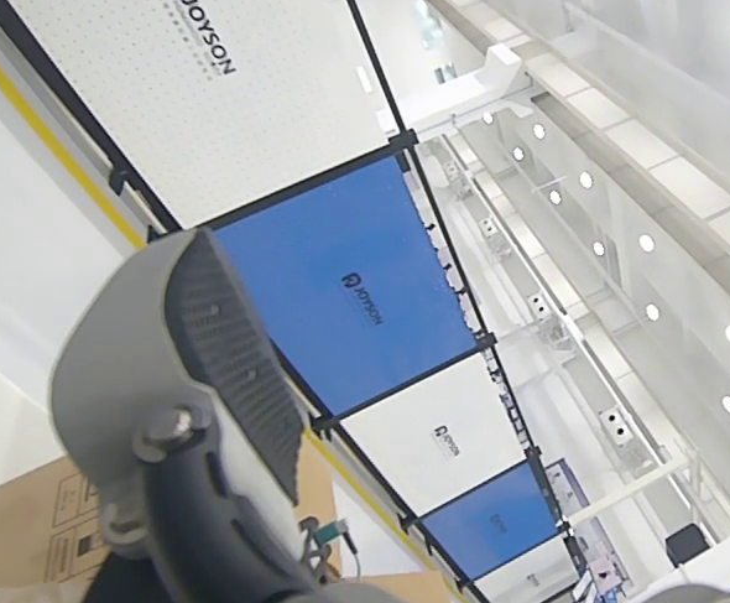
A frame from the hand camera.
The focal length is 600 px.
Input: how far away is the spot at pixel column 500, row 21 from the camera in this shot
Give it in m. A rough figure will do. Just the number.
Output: 8.1
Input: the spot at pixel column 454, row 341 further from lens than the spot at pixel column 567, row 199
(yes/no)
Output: No.
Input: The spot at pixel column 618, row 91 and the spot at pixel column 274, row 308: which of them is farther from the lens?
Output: spot at pixel column 618, row 91
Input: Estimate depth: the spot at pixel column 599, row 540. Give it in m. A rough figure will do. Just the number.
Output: 6.1
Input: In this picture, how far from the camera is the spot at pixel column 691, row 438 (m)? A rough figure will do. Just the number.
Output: 6.3
